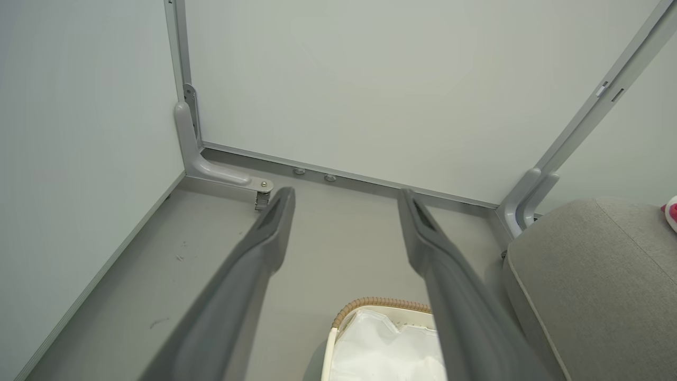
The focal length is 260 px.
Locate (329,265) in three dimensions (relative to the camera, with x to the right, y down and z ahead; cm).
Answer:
(-2.0, 20.0, 61.0)

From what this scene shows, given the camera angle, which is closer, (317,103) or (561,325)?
(561,325)

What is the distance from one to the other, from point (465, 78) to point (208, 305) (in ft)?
2.224

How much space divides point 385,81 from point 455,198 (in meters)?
0.449

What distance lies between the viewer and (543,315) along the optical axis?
0.478m

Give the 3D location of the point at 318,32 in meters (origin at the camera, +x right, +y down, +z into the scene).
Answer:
(-0.043, -0.318, 0.545)

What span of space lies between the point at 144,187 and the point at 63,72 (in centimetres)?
25.0

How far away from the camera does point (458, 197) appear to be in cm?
81.7

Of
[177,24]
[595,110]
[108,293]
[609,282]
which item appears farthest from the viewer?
[595,110]

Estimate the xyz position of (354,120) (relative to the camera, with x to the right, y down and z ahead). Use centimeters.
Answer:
(4.2, -15.6, 66.7)

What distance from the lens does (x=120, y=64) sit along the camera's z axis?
35.6 cm

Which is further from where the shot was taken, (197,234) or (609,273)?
(197,234)

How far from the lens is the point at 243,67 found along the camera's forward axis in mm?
595

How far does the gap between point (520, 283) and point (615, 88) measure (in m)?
0.532

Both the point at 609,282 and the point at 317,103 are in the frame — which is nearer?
the point at 609,282

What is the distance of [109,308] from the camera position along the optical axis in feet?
1.440

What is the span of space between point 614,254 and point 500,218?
1.351ft

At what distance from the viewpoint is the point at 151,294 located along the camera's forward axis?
0.475 meters

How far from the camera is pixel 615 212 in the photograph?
1.442 ft

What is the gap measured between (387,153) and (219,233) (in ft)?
1.586

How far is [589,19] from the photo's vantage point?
50.3cm

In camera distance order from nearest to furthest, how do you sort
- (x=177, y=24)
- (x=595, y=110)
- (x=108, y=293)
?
(x=108, y=293) → (x=177, y=24) → (x=595, y=110)

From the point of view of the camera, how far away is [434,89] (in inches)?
24.02
